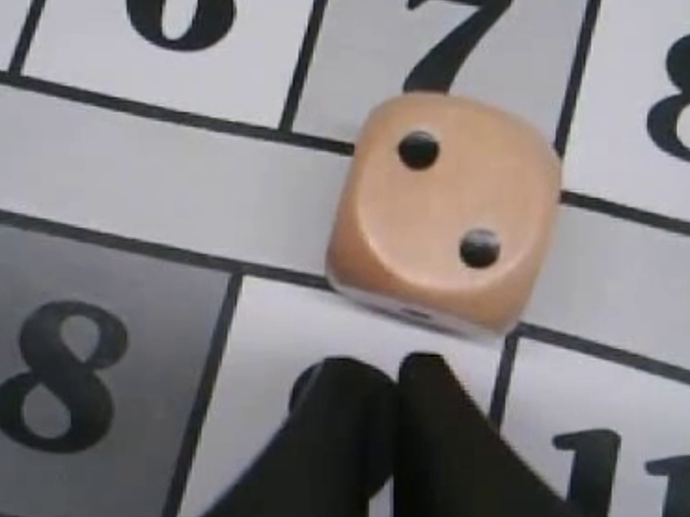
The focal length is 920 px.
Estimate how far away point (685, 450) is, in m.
0.14
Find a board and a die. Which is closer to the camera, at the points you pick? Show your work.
Board: at (79, 49), depth ≈ 15.7 cm
Die: at (448, 208), depth ≈ 12.3 cm
Depths: 12.3 < 15.7
Closer to the camera: die
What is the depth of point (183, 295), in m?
0.15
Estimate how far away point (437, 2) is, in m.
0.16
